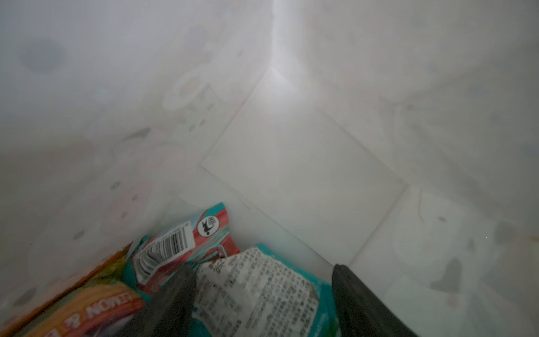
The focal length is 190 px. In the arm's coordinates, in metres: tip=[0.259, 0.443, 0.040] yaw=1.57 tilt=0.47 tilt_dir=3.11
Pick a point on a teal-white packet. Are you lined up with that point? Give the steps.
Teal-white packet: at (262, 291)
Going straight down, the gripper lands at: (265, 275)
Gap right in the picture ≈ -0.002 m
Gap up in the picture ≈ -0.003 m
Picture right, in the arm's axes = (cos(yaw), sin(yaw)) = (cos(1.57), sin(1.57)) = (0.001, 1.000)
Picture up, in the arm's axes = (-sin(yaw), cos(yaw)) = (-1.000, 0.001)
Move = gap right × picture right + gap up × picture up = -0.002 × (0.001, 1.000) + (-0.003) × (-1.000, 0.001) = (0.003, -0.002) m
Goal = tip + move = (0.259, 0.443) + (0.003, -0.002) = (0.262, 0.441) m
Length of the move = √(0.003² + (-0.002)²) = 0.004 m
Lined up (within 0.02 m)? 0.004 < 0.02, so yes
